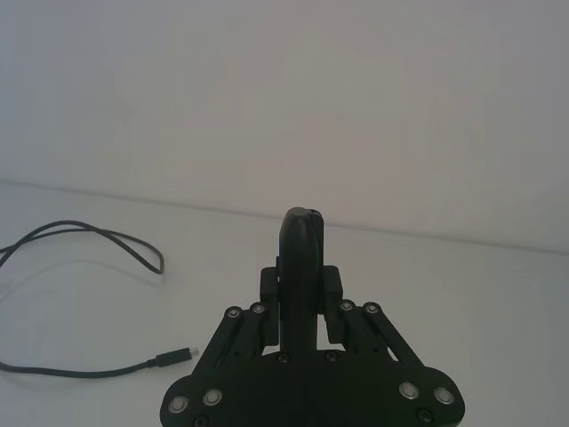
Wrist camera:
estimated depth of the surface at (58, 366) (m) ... 0.32
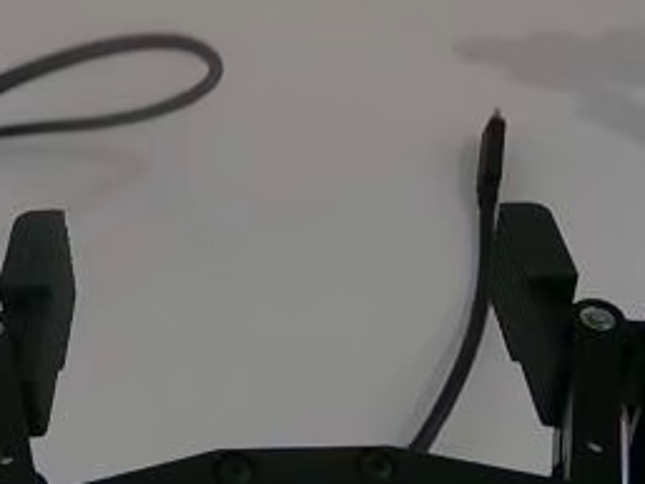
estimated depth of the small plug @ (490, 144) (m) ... 0.36
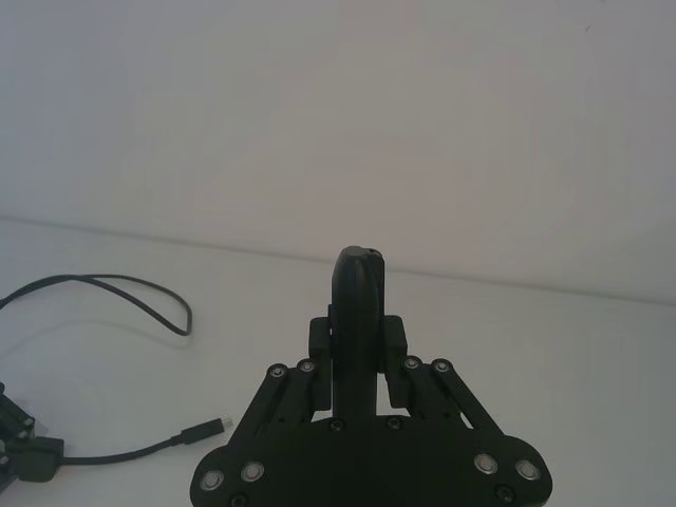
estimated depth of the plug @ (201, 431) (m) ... 0.29
